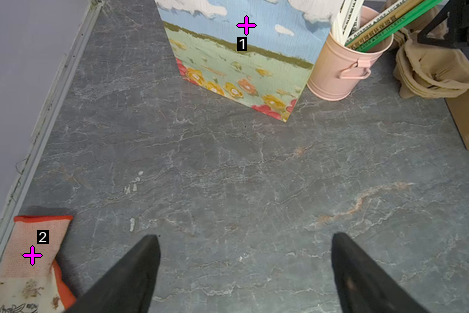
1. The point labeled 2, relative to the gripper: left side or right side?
left
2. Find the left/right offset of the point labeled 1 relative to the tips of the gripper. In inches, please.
0.3 right
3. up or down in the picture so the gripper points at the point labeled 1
up
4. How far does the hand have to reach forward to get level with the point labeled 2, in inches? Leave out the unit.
4.5
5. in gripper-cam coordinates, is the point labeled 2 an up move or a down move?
down
